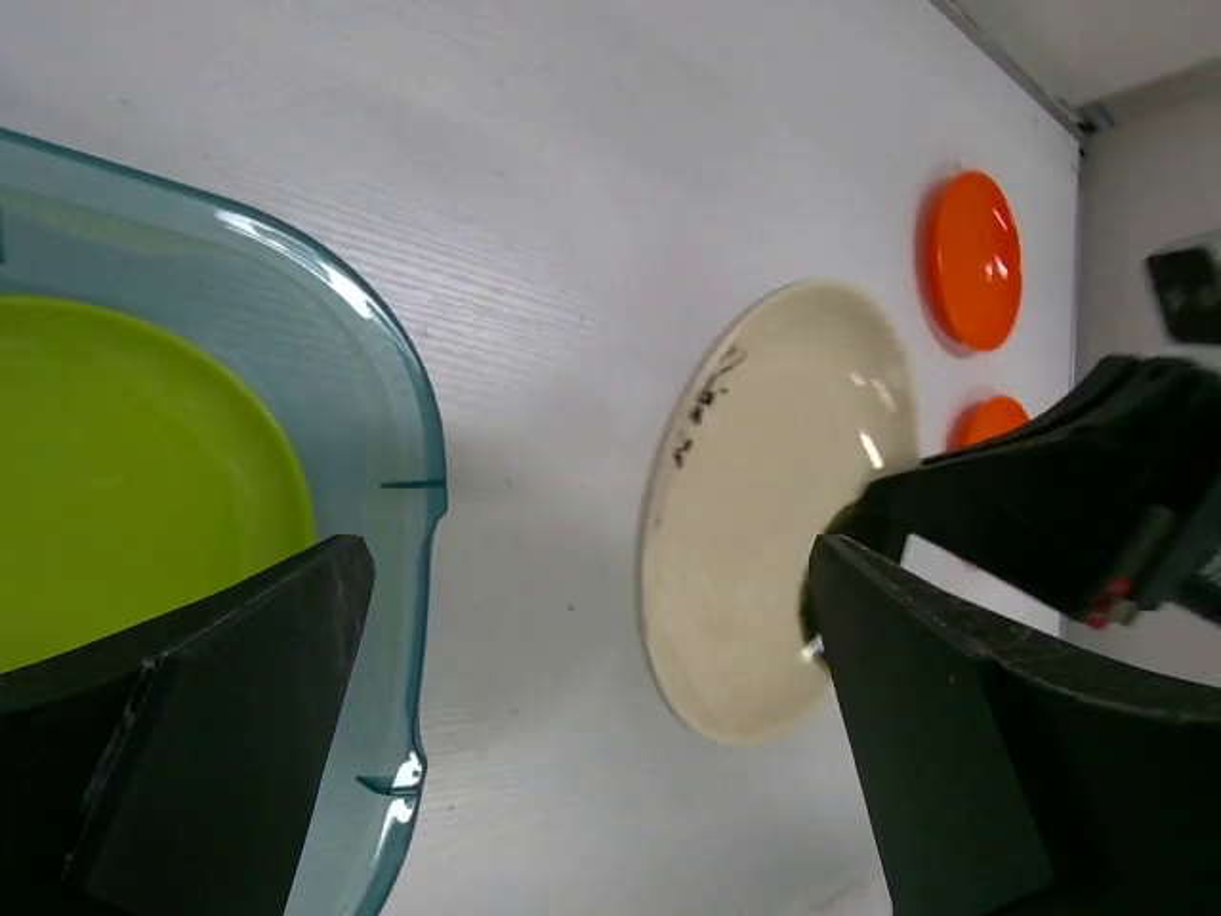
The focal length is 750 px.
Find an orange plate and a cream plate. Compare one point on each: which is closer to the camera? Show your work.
Orange plate: at (973, 247), depth ≈ 63.5 cm
Cream plate: at (794, 411), depth ≈ 25.0 cm
Compare the depths: 25.0 < 63.5
Closer to the camera: cream plate
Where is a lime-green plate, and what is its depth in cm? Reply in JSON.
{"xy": [155, 487], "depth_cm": 24.3}
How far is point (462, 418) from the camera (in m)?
0.34
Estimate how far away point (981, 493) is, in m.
0.27
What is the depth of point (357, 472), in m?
0.25
